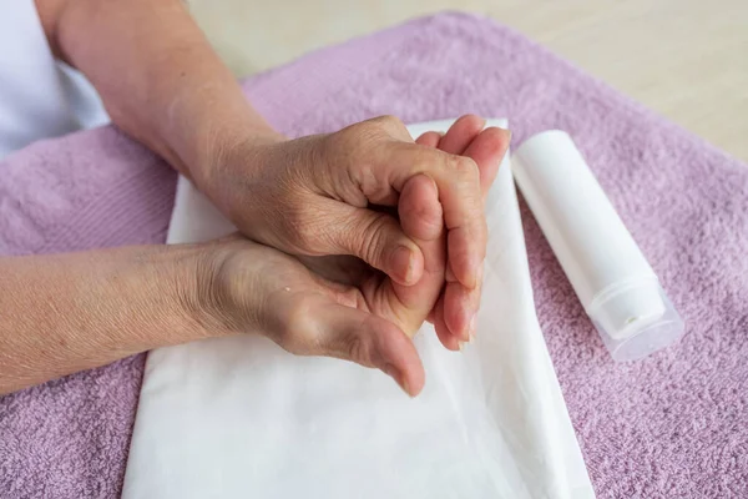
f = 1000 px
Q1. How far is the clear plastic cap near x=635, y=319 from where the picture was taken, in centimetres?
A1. 48.0

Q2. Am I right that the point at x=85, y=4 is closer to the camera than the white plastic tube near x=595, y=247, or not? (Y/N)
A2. N

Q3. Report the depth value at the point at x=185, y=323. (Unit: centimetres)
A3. 49.3

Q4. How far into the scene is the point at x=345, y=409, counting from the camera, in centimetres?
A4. 47.7

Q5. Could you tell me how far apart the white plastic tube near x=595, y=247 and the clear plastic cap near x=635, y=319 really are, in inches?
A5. 1.7

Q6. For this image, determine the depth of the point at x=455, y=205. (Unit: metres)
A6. 0.441

